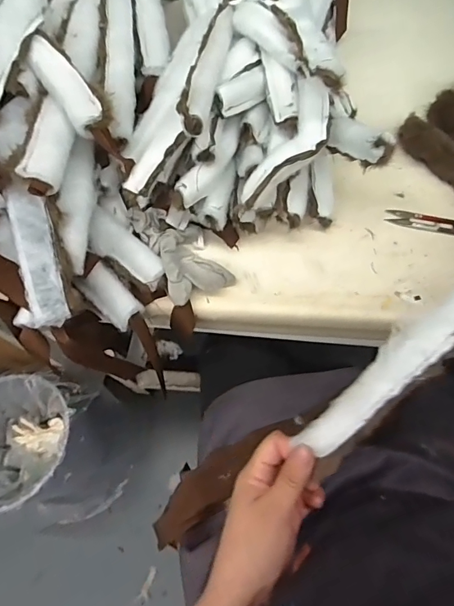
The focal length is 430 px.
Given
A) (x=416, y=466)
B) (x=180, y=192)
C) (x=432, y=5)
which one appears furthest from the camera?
(x=432, y=5)

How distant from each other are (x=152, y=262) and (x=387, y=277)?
26.9 cm

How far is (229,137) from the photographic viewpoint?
467mm

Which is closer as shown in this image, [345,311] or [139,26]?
[345,311]

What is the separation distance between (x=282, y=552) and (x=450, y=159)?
1.516ft

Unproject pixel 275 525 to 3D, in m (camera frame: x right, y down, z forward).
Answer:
(0.039, 0.164, 0.334)

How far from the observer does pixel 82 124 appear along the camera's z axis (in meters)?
0.427

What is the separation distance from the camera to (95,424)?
3.583 ft

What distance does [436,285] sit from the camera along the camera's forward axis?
460 mm

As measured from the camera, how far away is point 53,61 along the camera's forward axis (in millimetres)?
433

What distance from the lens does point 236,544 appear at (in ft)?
1.117

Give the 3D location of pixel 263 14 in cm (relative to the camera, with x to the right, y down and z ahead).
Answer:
(4.2, -33.0, 45.3)

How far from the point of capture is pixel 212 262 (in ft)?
1.660

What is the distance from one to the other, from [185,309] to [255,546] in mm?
246

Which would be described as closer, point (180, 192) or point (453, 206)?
point (180, 192)

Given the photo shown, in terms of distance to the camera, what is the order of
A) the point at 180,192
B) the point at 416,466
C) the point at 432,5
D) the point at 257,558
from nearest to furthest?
the point at 257,558 → the point at 180,192 → the point at 416,466 → the point at 432,5

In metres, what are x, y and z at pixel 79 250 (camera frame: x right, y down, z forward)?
(-0.145, -0.056, 0.451)

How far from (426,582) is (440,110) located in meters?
0.542

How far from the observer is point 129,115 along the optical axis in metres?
0.482

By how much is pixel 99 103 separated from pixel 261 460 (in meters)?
0.367

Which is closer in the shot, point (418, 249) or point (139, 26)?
point (418, 249)

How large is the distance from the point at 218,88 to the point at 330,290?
250mm

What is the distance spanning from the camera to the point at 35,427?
1.162 metres
